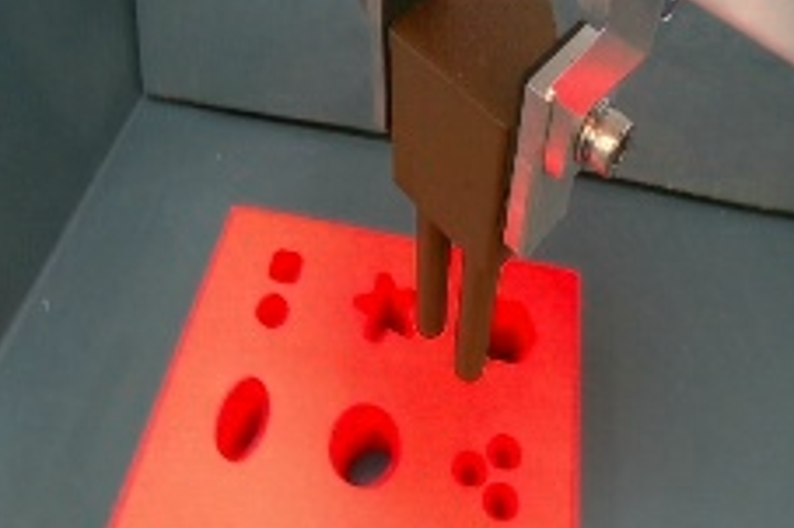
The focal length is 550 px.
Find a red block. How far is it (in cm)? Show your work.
Location: (316, 501)
Edge pixels: (138, 459), (575, 459)
Size in the image = 575 - 138 = 437 px
Actual size ~ 23.0 cm
Distance = focal length * actual size / size in the image = 550 * 23.0 / 437 = 28.9 cm
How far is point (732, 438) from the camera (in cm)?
34.5
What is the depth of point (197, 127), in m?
0.47
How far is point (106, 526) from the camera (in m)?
0.32
